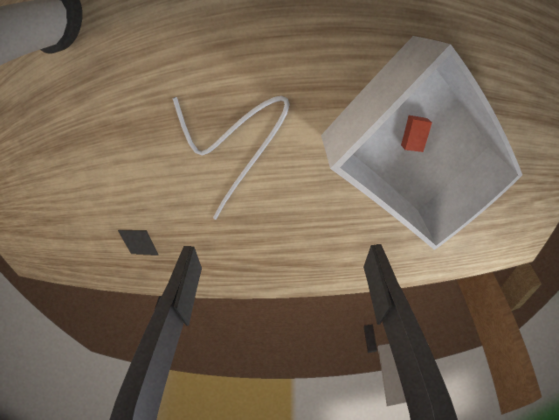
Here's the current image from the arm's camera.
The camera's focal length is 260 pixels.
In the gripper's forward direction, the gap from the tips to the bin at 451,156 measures 21 cm.
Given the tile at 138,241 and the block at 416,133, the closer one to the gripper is the block.
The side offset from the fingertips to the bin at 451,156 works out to 25 cm right.
